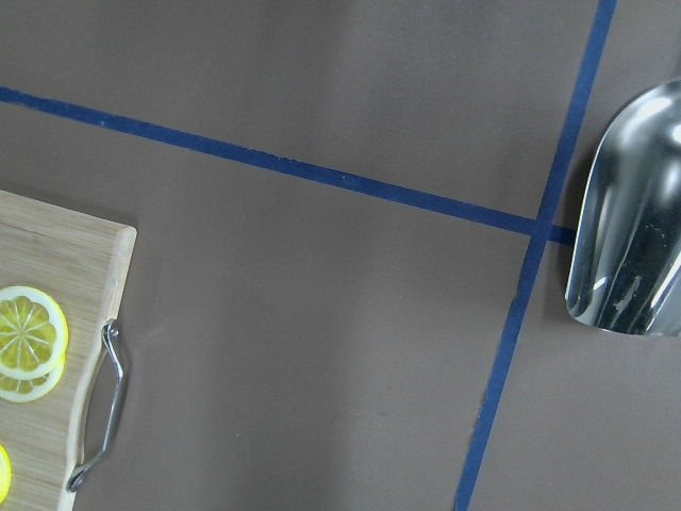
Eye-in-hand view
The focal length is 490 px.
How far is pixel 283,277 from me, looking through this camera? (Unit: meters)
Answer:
around 0.319m
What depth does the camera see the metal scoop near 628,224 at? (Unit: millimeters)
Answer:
around 281mm
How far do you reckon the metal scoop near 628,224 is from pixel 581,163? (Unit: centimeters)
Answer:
around 4.6cm
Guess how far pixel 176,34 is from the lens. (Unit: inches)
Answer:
around 12.4in
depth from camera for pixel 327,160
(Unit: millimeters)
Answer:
around 312mm
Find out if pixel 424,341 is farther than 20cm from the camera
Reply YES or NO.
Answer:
YES
